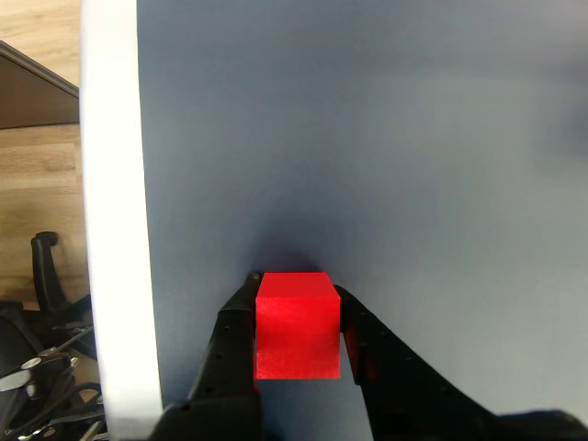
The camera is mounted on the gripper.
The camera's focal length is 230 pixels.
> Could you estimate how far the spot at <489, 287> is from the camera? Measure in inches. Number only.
5.9
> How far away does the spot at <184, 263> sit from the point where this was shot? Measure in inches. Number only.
6.0
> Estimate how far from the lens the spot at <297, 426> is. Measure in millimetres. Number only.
151
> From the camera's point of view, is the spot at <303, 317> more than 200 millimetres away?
no
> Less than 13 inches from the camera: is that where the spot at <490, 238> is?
yes
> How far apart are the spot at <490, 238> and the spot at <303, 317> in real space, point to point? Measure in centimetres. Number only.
13.7
